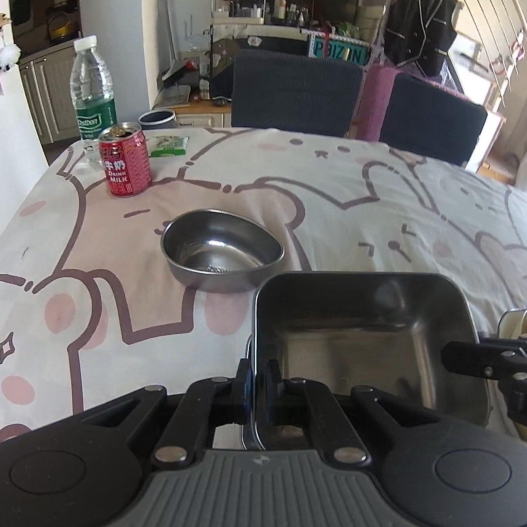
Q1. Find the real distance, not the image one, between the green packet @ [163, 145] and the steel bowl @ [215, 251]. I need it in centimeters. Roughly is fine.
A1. 28

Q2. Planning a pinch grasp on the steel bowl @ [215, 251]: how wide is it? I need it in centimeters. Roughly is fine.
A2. 12

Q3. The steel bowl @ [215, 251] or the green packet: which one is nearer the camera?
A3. steel bowl

